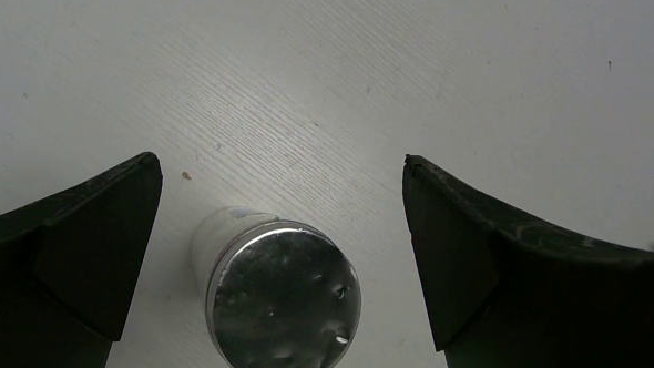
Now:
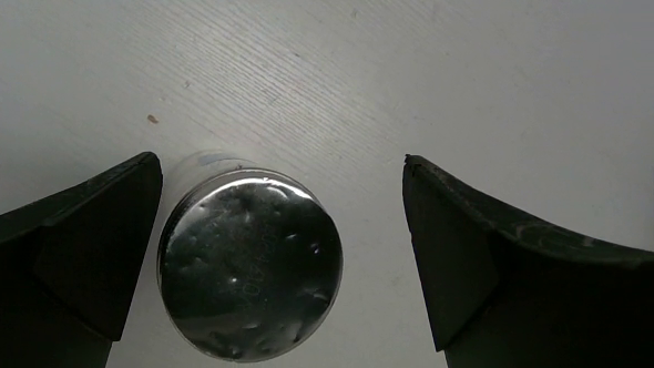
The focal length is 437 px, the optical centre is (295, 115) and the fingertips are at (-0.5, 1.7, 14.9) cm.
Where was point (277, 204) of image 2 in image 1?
[309, 250]
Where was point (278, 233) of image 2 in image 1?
[309, 276]
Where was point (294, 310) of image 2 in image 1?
[319, 345]
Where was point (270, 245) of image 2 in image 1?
[301, 285]
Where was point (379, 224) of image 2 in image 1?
[387, 284]
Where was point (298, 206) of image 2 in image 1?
[326, 253]
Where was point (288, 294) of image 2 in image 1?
[314, 329]
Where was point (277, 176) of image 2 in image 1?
[307, 228]
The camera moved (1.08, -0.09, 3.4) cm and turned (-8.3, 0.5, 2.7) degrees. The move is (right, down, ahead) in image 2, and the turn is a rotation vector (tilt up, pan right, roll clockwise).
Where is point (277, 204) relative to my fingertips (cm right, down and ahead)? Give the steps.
Match in image 1: (309, 250)
Lens distortion: small
With the camera's turn undone = (309, 250) rotated by (8.3, -0.5, -2.7) degrees = (309, 182)
Shift in x = 309 - 277 = 32 px
Pixels from centre = 309 - 295 = 14 px
Depth = (focal length * move right - pixels from centre * move ahead) / shift = (437 * 1.08 - 14 * 3.4) / 32 = (471.96 - 47.6) / 32 = 424.36 / 32 = 13.3 cm
Right of the camera = (x - centre x) * depth / focal length = (277 - 295) * 13.3 / 437 = -0.5 cm
Down from the camera = (y - centre y) * depth / focal length = (204 - 115) * 13.3 / 437 = 2.7 cm
Offset = (right, down, depth) - fingertips = (-0.5, 2.7, 13.3) - (-0.5, 1.7, 14.9) = (0.0, 1.0, -1.6) cm
Is that point where the fingertips would close? yes
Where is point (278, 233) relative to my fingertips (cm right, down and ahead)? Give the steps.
Match in image 1: (309, 276)
Lens distortion: small
With the camera's turn undone = (309, 276) rotated by (8.3, -0.5, -2.7) degrees = (310, 207)
Shift in x = 310 - 278 = 32 px
Pixels from centre = 310 - 295 = 15 px
Depth = (focal length * move right - pixels from centre * move ahead) / shift = (437 * 1.08 - 15 * 3.4) / 32 = (471.96 - 51) / 32 = 420.96 / 32 = 13.2 cm
Right of the camera = (x - centre x) * depth / focal length = (278 - 295) * 13.2 / 437 = -0.5 cm
Down from the camera = (y - centre y) * depth / focal length = (233 - 115) * 13.2 / 437 = 3.6 cm
Offset = (right, down, depth) - fingertips = (-0.5, 3.6, 13.2) - (-0.5, 1.7, 14.9) = (0.0, 1.9, -1.7) cm
Is that point where the fingertips would close? maybe
